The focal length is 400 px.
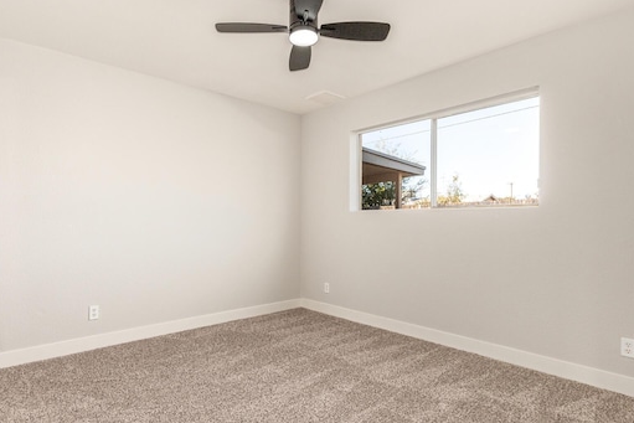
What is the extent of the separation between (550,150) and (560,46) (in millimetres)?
730

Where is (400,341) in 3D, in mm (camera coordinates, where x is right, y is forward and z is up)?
(739, 3575, -1169)

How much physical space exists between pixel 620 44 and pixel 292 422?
3092 millimetres

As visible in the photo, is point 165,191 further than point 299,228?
No

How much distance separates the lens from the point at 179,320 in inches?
151

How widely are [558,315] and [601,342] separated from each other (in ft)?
0.92

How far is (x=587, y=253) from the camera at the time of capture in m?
2.77

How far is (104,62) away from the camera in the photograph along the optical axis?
339 cm

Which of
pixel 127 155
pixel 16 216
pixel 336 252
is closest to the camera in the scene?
pixel 16 216

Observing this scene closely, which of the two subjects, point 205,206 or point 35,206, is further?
point 205,206

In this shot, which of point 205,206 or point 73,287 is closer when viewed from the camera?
point 73,287

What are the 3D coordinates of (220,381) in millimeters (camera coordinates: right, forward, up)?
(-654, 2627, -1145)

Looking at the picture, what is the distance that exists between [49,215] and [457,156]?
11.4 feet

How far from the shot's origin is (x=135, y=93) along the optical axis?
11.8ft

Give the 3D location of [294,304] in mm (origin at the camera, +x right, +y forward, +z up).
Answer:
(-283, 4914, -1158)

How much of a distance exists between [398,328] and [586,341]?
1.54 meters

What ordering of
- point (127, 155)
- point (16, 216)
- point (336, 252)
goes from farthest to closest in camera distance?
1. point (336, 252)
2. point (127, 155)
3. point (16, 216)

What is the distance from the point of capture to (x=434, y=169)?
3.78 metres

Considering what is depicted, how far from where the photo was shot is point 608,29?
8.96ft

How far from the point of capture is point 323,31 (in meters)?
2.39

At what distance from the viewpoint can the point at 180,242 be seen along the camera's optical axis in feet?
12.8

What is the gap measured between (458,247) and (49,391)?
126 inches

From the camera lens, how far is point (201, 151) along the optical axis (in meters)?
4.09
